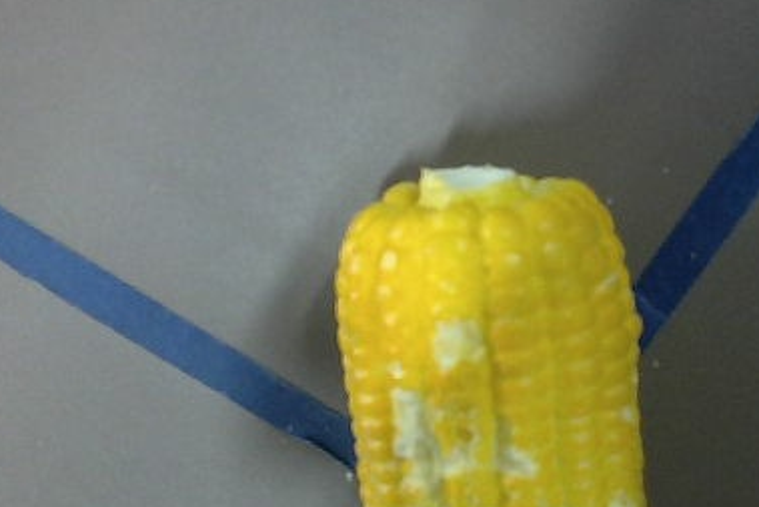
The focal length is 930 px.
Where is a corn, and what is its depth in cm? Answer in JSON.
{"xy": [487, 313], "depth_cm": 14.2}
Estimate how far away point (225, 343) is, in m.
0.192
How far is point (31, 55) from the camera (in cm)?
17.8
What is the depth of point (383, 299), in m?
0.145
